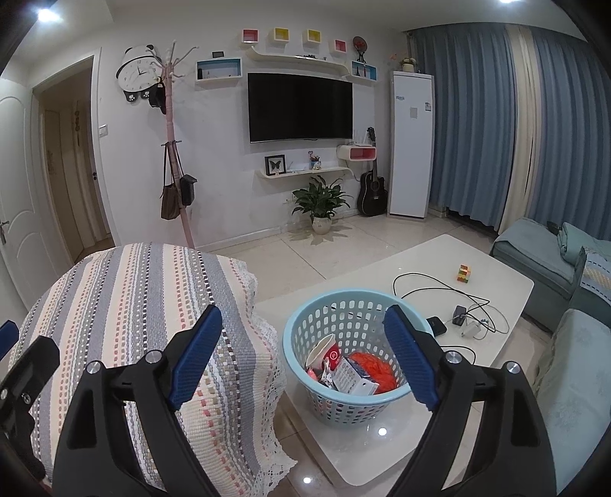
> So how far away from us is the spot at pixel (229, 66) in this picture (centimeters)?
approx. 143.2 centimeters
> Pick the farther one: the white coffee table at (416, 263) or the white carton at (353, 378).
the white coffee table
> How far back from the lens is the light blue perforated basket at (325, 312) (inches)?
approx. 19.5 inches
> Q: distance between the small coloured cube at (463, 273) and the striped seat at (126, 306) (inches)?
approx. 46.1 inches
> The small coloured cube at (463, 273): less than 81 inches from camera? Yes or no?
yes
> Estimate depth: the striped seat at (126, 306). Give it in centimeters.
approx. 32.4 centimeters
